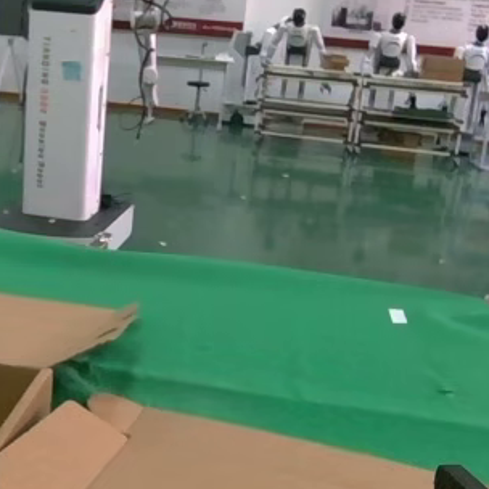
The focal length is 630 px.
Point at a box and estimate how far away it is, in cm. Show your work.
Location: (439, 68)
Endpoints: (421, 66), (461, 71)
Size in the image = sqrt((461 - 421)**2 + (71 - 66)**2) = 40 px
Real size ~ 36.3 cm
Depth = focal length * real size / size in the image = 630 * 36.3 / 40 = 571.7 cm
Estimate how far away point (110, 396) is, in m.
0.494
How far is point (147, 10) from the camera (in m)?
2.729
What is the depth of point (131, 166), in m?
4.911
